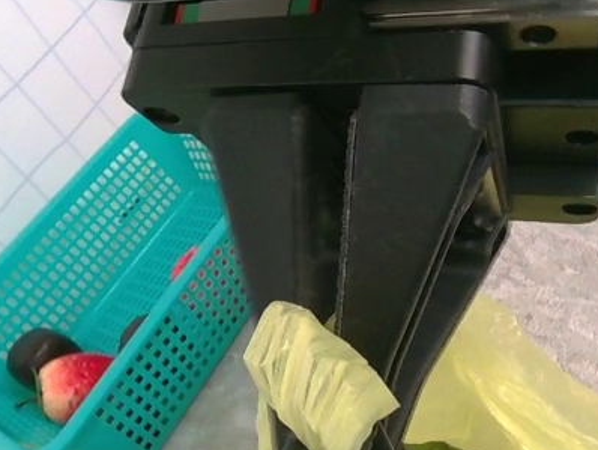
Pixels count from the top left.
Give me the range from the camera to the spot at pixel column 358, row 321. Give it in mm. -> Estimated at 98 mm.
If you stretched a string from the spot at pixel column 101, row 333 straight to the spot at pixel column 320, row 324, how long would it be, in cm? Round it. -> 53 cm
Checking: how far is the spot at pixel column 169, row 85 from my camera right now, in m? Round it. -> Maybe 0.11 m.
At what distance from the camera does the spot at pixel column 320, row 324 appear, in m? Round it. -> Close to 0.10 m.
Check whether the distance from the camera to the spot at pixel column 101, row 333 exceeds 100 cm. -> No.
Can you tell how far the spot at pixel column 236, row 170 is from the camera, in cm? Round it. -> It's about 10 cm away.
